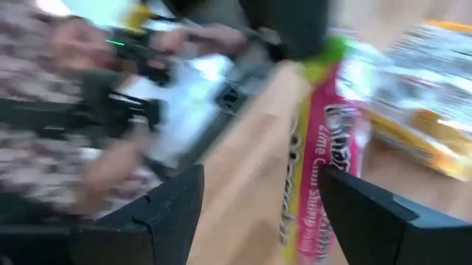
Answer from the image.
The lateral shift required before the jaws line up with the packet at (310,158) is 20 mm right.
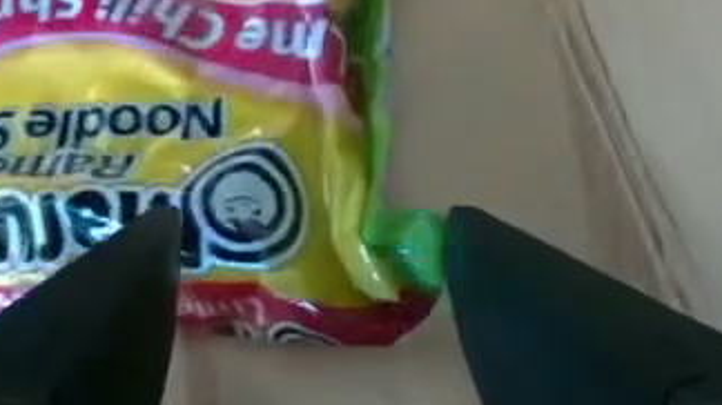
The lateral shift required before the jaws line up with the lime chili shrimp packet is 39 mm left.
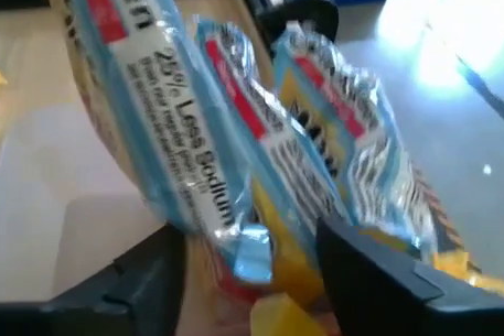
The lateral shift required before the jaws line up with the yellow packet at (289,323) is 8 mm right.
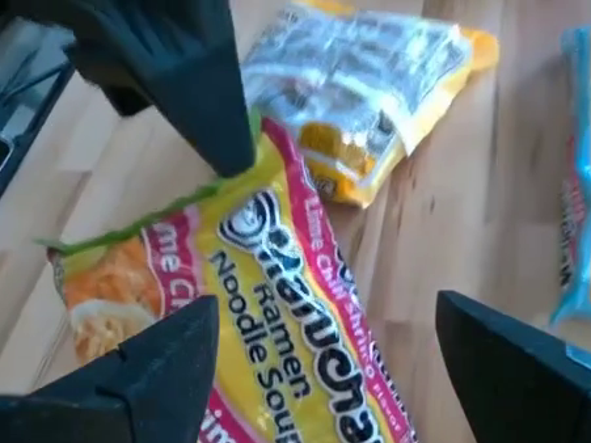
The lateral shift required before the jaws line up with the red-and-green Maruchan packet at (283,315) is 13 mm left.
